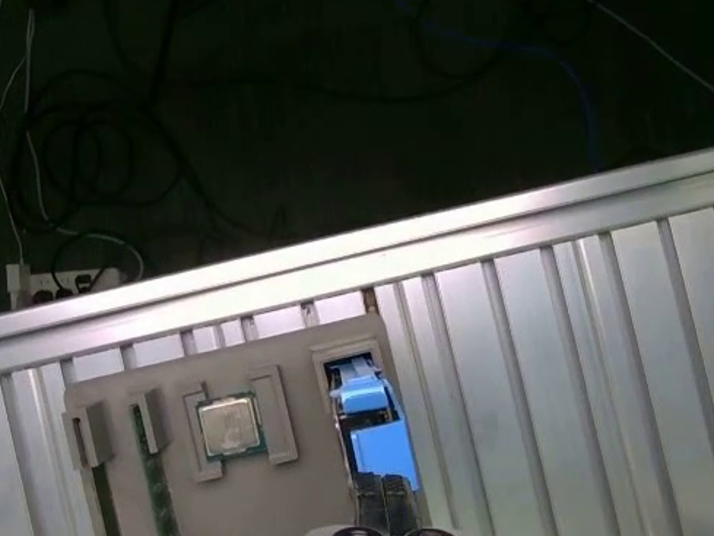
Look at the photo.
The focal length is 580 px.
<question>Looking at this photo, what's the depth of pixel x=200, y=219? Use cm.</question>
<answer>120 cm</answer>
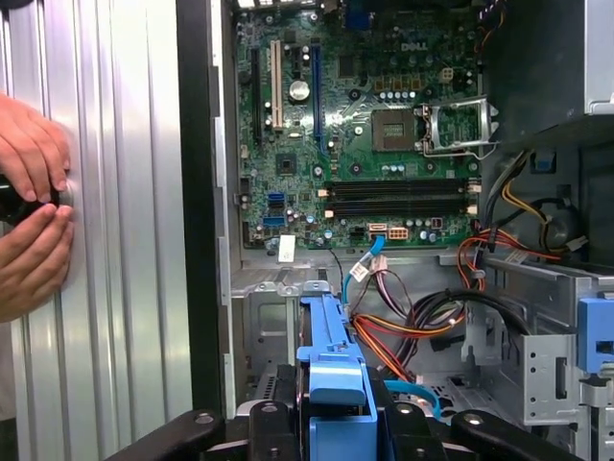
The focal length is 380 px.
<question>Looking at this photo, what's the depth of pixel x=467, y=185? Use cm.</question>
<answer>37 cm</answer>
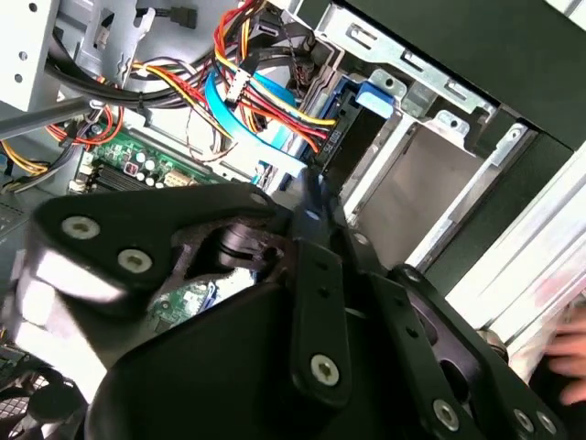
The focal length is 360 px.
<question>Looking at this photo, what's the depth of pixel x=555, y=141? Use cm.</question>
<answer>15 cm</answer>
